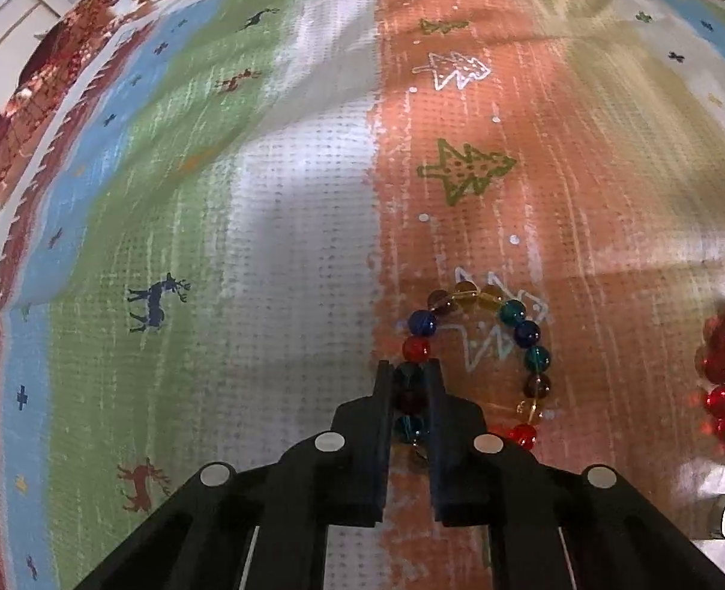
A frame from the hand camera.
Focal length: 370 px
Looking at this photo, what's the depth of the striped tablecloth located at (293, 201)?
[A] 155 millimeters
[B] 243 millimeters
[A] 155 millimeters
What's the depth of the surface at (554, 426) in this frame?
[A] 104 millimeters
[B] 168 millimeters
[A] 104 millimeters
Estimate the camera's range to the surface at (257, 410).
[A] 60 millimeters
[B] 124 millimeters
[B] 124 millimeters
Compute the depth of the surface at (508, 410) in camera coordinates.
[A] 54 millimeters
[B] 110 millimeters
[B] 110 millimeters
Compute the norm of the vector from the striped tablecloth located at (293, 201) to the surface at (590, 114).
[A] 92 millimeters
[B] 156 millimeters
[B] 156 millimeters
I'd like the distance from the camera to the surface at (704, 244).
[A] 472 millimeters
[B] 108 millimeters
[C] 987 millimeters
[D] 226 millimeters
[B] 108 millimeters
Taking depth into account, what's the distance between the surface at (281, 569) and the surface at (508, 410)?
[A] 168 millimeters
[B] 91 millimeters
[B] 91 millimeters
